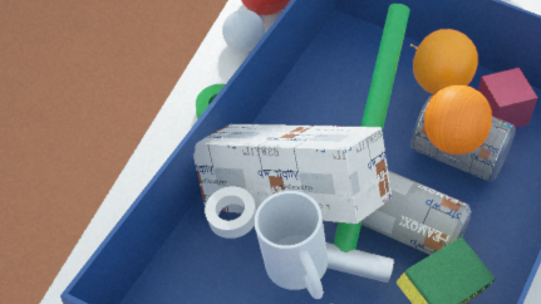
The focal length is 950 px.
Operator: Would you say the ball at (242, 30) or the mug at (293, 228) is farther from the camera?
Robot: the ball
Operator: Estimate, in the real 3D scene, the distance from the box at (299, 166) to the mug at (293, 228). Measure in centimeters.
Robot: roughly 6.9 cm
Operator: What's the depth of the sponge at (446, 280) in this frame (centimeters)?
Robot: roughly 98.2 cm
Operator: The box at (299, 166) closer than 200 cm to the lens?
Robot: yes
Operator: Which is the more faraway one, pixel (412, 157) or pixel (406, 275)?
Robot: pixel (412, 157)
Operator: pixel (350, 285) or pixel (15, 73) nearer to camera
Robot: pixel (350, 285)
Operator: Give me the range from the camera to pixel (347, 140). Measure in centimeters.
Robot: roughly 97.8 cm
Operator: How far does pixel (485, 278) lie from the point of view of this shot (centimeters)?
Robot: roughly 100.1 cm
